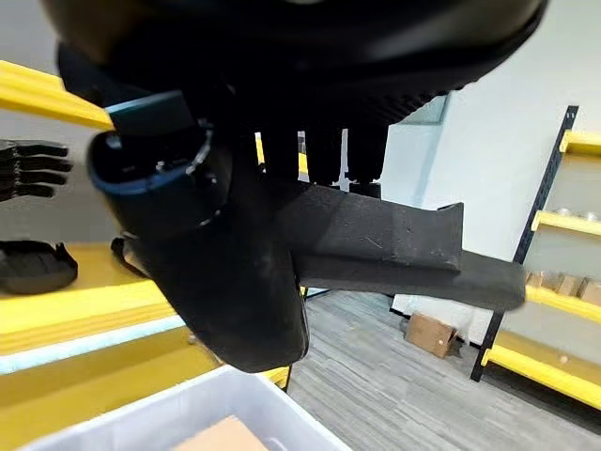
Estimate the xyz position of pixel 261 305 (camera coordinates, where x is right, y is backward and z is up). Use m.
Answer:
(-0.010, -0.074, -0.019)

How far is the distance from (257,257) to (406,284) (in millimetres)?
66

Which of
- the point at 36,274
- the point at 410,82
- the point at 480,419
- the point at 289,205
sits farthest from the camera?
the point at 480,419

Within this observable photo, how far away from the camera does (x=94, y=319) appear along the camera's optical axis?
47.5cm

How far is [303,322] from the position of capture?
0.089m

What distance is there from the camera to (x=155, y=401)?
0.461 metres

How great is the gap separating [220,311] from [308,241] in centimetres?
3.1

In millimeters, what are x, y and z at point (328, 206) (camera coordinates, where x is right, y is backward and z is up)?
(9, -93, 9)

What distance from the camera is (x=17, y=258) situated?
499 millimetres

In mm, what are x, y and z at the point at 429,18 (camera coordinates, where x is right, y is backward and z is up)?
(19, -42, 32)

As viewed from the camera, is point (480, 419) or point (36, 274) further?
point (480, 419)

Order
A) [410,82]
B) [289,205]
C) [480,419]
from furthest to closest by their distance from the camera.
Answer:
[480,419], [289,205], [410,82]

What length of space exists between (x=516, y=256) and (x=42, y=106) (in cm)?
178.3

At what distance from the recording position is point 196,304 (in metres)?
0.071

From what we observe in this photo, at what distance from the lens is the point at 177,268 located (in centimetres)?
6.5

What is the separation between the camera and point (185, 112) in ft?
0.174

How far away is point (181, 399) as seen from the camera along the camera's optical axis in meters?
0.498

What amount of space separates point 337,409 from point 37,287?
1.267 metres

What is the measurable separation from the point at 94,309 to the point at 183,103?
1.862ft

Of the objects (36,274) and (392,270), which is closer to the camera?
(392,270)

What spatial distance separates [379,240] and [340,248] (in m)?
0.019

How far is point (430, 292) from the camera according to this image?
11.8 cm

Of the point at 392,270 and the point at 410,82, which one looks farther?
the point at 392,270
